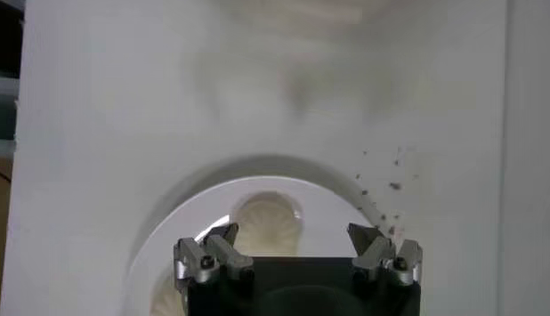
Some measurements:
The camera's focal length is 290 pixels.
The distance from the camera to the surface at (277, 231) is thirty-five centimetres.
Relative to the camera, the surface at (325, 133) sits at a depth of thirty-six centimetres.
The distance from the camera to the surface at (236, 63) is thirty-five centimetres.
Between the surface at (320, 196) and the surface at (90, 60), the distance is thirty-one centimetres.
